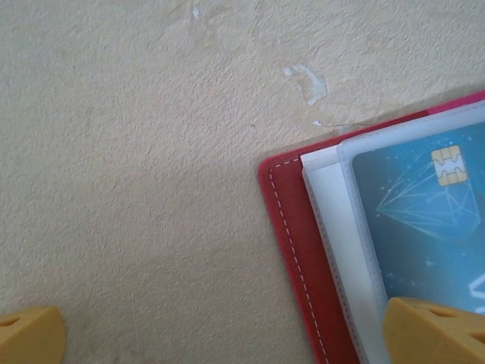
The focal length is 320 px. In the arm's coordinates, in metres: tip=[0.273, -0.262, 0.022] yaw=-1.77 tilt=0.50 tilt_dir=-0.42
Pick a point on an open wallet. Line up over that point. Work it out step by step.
Open wallet: pixel (286, 249)
Going straight down, the gripper lands at: (217, 308)
Gap right in the picture ≈ 0.021 m
Gap up in the picture ≈ 0.017 m
Picture right, in the arm's axes = (cos(yaw), sin(yaw)) = (cos(-1.77), sin(-1.77)) = (-0.198, -0.980)
Picture up, in the arm's axes = (-sin(yaw), cos(yaw)) = (0.980, -0.198)
Move = gap right · picture right + gap up · picture up = 0.021 · (-0.198, -0.980) + 0.017 · (0.980, -0.198) = (0.013, -0.024) m
Target = tip + move = (0.273, -0.262) + (0.013, -0.024) = (0.286, -0.286) m
Distance to move = √(0.013² + (-0.024)²) = 0.027 m
Lined up to begin with (within 0.02 m)? 0.027 ≥ 0.02, so no
